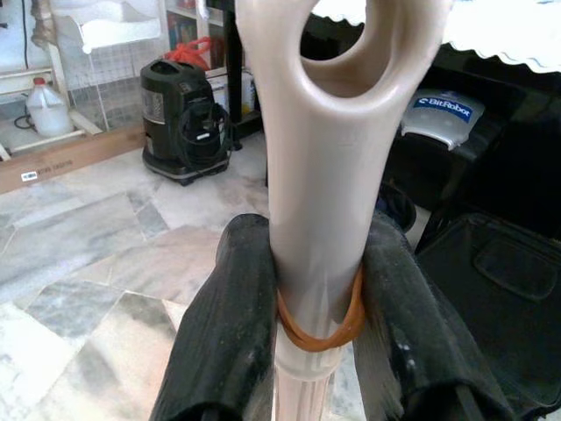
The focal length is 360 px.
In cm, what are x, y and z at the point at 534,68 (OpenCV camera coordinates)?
(53.7, -30.2, 76.3)

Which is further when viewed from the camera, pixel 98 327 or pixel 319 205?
pixel 98 327

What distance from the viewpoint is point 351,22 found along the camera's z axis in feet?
3.142

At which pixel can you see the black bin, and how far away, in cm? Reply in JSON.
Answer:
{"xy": [399, 206], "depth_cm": 98.5}

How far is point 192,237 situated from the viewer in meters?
1.191

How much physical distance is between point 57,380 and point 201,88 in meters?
0.960

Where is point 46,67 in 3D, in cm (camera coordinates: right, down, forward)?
(-105.7, -63.7, 158.8)

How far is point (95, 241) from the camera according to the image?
114.4 centimetres

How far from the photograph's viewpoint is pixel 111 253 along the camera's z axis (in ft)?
3.643

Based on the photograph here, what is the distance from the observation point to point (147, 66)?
131.2 centimetres

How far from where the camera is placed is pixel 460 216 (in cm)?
103.1

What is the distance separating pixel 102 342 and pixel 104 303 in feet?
0.384

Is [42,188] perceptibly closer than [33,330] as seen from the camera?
No

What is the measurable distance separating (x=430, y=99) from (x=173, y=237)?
88.2 centimetres

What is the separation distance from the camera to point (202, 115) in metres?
1.267

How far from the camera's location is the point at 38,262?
1062 millimetres

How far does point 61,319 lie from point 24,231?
0.404 m
